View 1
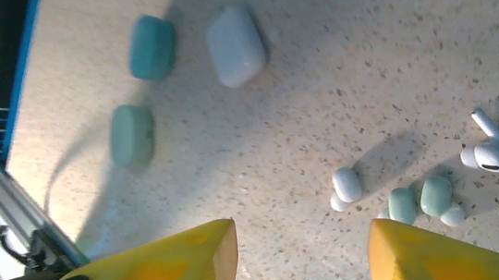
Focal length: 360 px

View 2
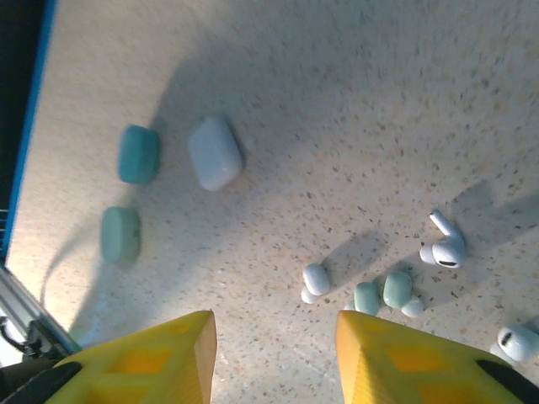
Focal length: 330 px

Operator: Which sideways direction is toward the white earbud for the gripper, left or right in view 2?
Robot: Right.
